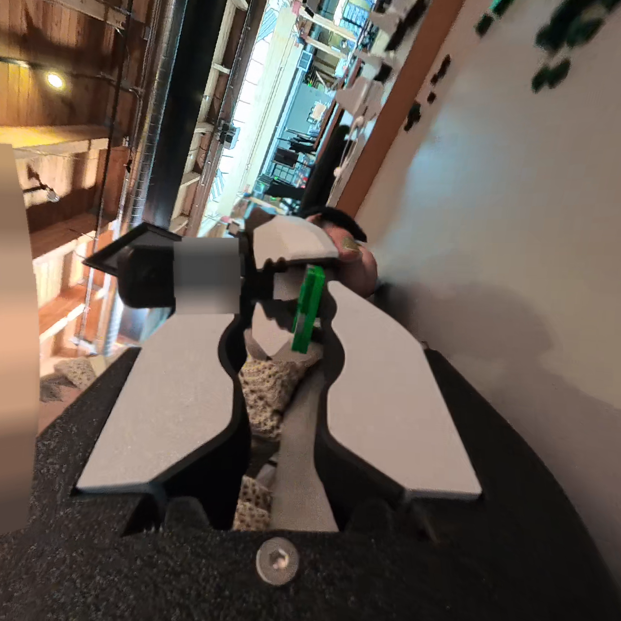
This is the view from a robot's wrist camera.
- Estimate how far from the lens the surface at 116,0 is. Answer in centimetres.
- The depth is 393.1 cm.
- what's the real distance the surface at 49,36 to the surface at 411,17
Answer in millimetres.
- roughly 4386 mm
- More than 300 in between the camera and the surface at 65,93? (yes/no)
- No.
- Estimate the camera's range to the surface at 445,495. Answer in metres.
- Approximately 0.064 m.
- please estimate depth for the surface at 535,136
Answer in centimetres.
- I'd estimate 17.4 cm.
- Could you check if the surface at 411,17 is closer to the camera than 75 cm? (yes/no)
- Yes.
